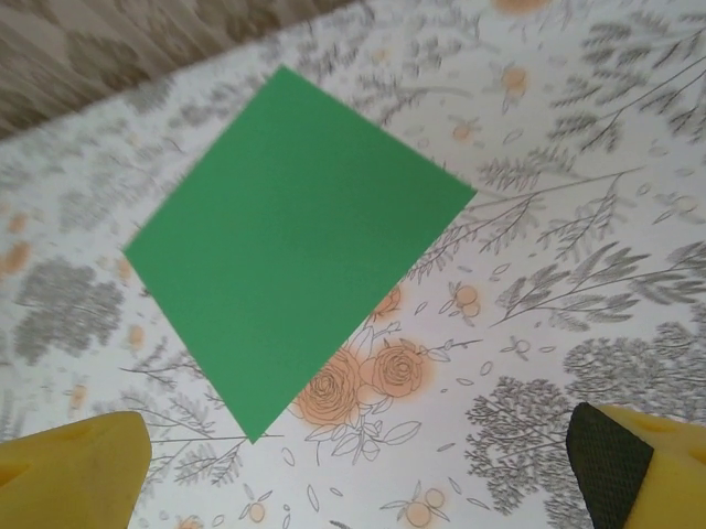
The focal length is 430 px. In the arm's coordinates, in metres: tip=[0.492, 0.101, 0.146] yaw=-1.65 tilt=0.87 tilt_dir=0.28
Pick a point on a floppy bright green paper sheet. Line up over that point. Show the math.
Floppy bright green paper sheet: pixel (307, 209)
Spot straight below the gripper: (464, 425)
Error right in the image: about -0.086 m
Error up in the image: about 0.132 m
Image right, in the arm's axes = (cos(yaw), sin(yaw)) = (cos(-1.65), sin(-1.65)) = (-0.079, -0.997)
Image up, in the arm's axes = (-sin(yaw), cos(yaw)) = (0.997, -0.079)
Move = error right * image right + error up * image up = -0.086 * (-0.079, -0.997) + 0.132 * (0.997, -0.079) = (0.138, 0.075) m
Target = tip + move = (0.492, 0.101) + (0.138, 0.075) = (0.630, 0.176) m
Length of the move = sqrt(0.138^2 + 0.075^2) = 0.157 m
Lined up already (within 0.02 m)? 0.157 >= 0.02, so no
